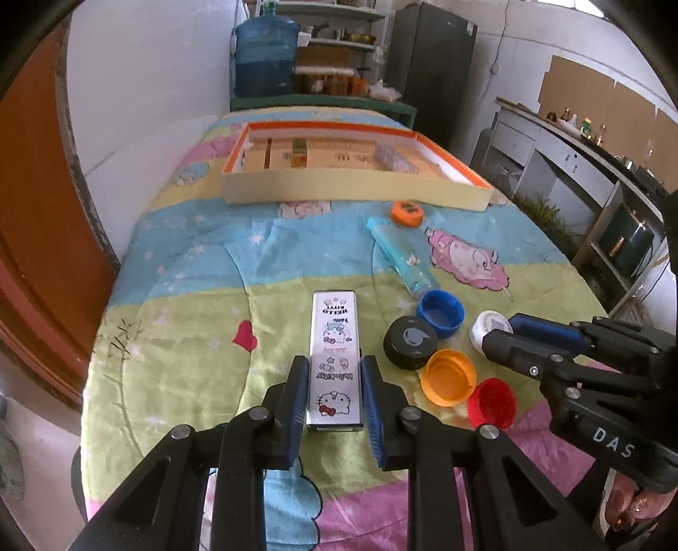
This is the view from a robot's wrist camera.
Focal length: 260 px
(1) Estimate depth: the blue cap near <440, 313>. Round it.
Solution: around 16 cm
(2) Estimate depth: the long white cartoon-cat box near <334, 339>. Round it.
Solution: around 13 cm
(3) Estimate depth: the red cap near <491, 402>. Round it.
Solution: around 12 cm
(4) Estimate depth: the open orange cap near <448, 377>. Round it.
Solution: around 13 cm
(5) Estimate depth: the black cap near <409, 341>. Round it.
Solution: around 13 cm
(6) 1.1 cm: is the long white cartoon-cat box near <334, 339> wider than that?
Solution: yes
